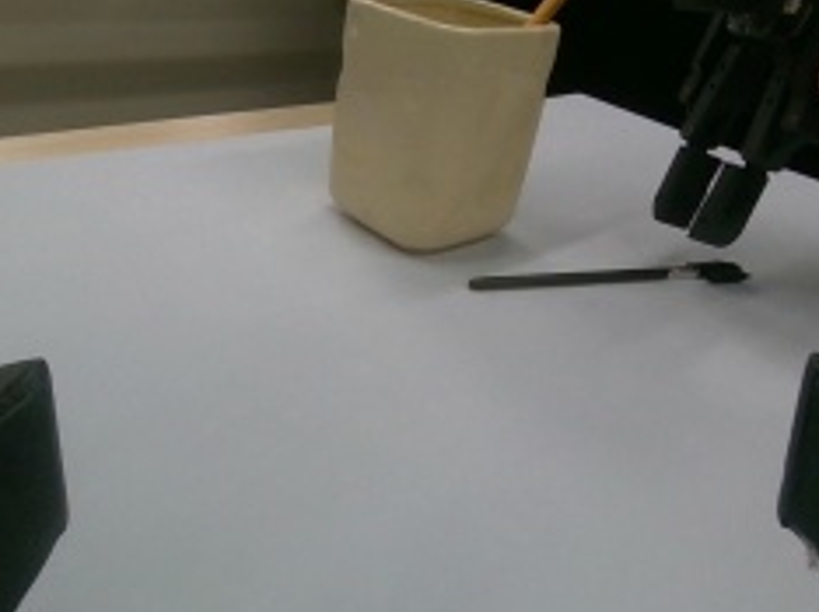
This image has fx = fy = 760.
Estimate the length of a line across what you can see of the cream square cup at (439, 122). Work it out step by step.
Real size ≈ 9.9 cm
Edges: (338, 106), (535, 139)
Size in pixels = √((535 - 338)² + (139 - 106)²) = 200 px
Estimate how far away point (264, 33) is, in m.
1.701
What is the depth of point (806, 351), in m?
0.350
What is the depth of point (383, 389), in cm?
28.5
